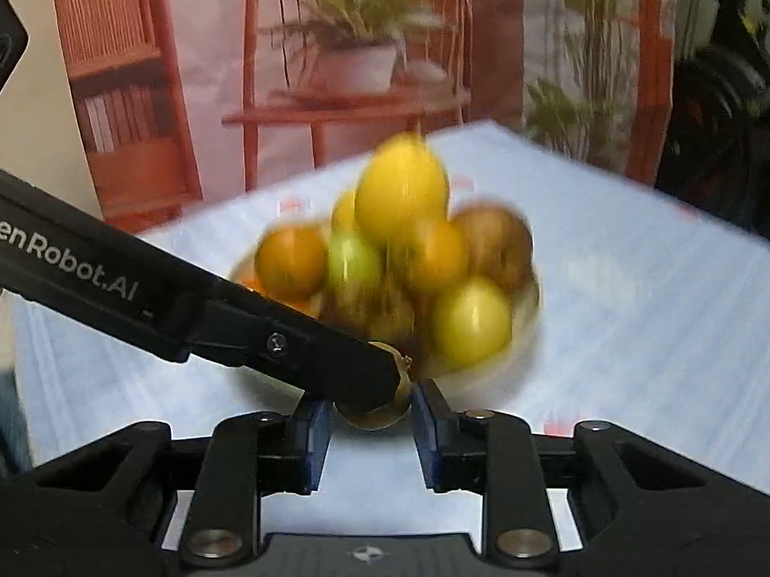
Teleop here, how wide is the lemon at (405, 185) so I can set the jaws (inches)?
Something like 2.2 in.

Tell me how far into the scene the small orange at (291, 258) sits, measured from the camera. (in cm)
I'd say 27.7 cm.

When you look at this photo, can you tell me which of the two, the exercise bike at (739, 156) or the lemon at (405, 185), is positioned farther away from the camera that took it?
The exercise bike lies farther out.

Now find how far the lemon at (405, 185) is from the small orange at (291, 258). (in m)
They're about 0.071 m apart.

